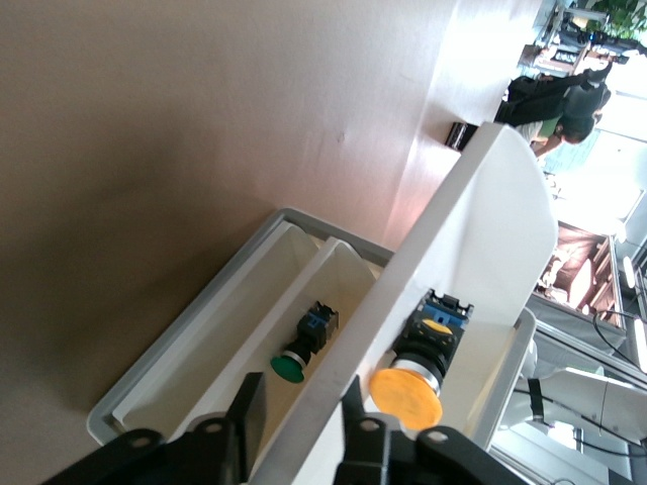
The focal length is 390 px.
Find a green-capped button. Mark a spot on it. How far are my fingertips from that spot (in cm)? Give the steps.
Where the fingertips would meet: at (302, 394), depth ≈ 16.4 cm
Green-capped button: at (301, 345), depth ≈ 40.8 cm
Forward = object depth - fingertip depth = 40.8 - 16.4 = 24.4 cm
Right of the fingertips ≈ -1.6 cm
Down from the fingertips ≈ 4.0 cm
Distance = √(forward² + right² + down²) = √(24.4² + (-1.6)² + 4.0²) = 24.8 cm
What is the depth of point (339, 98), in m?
0.461
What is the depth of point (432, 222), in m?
0.171
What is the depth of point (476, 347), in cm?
35.2
